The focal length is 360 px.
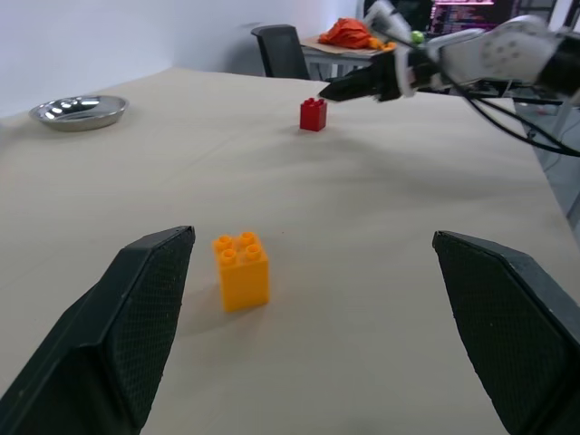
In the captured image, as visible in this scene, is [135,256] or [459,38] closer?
[135,256]

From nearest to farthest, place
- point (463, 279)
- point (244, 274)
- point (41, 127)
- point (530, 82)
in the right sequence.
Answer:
point (463, 279) < point (244, 274) < point (530, 82) < point (41, 127)

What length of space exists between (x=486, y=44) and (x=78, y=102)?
0.60 meters

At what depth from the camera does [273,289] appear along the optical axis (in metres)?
0.26

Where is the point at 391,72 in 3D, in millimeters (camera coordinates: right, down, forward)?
(123, -178, 430)

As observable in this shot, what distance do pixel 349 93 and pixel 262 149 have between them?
5.47 inches

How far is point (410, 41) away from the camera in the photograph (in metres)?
0.42

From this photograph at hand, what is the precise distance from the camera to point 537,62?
35.5 centimetres

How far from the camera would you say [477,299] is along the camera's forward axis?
79 mm

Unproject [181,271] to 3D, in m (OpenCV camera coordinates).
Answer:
(-0.028, 0.014, 0.093)

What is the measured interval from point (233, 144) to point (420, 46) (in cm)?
26.3

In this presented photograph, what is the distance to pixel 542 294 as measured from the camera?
0.06 metres

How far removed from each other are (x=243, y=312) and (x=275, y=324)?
0.080ft

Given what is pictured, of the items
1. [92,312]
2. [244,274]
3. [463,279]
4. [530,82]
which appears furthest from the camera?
[530,82]

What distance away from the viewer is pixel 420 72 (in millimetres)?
415

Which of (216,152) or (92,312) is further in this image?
(216,152)

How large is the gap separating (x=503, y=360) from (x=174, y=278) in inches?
2.87

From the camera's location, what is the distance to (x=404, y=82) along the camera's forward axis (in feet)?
1.39

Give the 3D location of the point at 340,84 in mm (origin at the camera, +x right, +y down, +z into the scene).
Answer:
(68, -183, 485)

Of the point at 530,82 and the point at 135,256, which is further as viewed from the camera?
the point at 530,82

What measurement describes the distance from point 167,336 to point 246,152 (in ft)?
1.35

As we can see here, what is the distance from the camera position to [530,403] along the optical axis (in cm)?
6.2

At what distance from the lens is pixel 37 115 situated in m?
0.54
